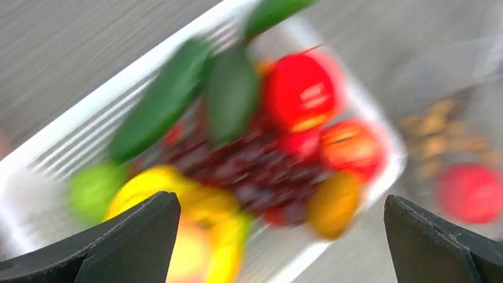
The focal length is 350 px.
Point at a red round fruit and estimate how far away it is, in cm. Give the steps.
Pixel: (471, 192)
Edge pixels: (468, 221), (476, 163)
Apparent size = √((476 - 468)² + (221 - 163)²) = 59 px
True size ≈ 7.0 cm
Depth = focal length × true size / apparent size = 350 × 7.0 / 59 = 41.5 cm
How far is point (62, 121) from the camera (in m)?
0.330
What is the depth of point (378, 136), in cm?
36.0
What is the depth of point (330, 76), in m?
0.337
